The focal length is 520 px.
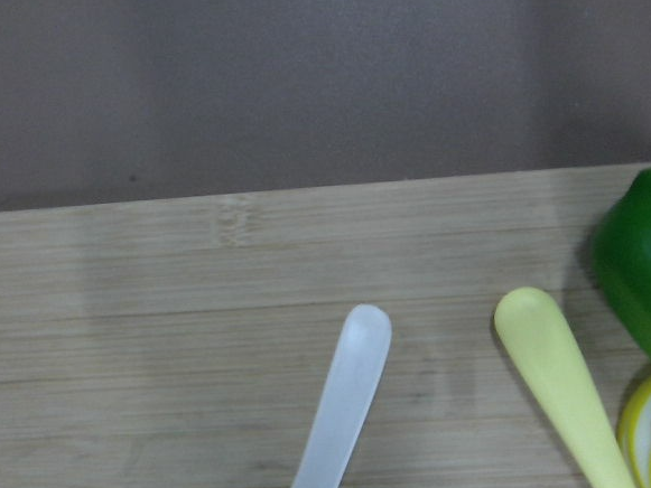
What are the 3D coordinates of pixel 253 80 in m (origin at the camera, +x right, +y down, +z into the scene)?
(-0.027, -0.063, 0.198)

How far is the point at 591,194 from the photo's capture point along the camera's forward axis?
179 millimetres

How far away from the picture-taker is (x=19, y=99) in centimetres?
20.1

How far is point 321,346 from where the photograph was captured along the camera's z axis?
187 mm

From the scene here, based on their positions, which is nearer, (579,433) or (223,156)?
(579,433)

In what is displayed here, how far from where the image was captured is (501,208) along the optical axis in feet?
0.594

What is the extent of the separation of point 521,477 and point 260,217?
0.432ft

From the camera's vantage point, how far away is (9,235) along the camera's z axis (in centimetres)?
18.9

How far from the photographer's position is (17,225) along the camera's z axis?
18.9 centimetres

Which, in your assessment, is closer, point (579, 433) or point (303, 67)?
point (579, 433)

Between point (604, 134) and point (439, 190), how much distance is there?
0.069 m

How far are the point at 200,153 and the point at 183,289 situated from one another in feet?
0.174

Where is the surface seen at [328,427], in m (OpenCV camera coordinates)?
(0.001, 0.061, 0.172)

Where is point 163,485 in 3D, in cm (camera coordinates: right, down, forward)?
(-6.0, 9.0, 19.2)

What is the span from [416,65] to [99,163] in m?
0.128

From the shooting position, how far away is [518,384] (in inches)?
7.26

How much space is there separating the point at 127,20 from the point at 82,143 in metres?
0.051

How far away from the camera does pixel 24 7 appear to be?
19.9 centimetres

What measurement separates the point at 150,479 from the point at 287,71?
16.2cm

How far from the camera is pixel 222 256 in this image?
186 millimetres
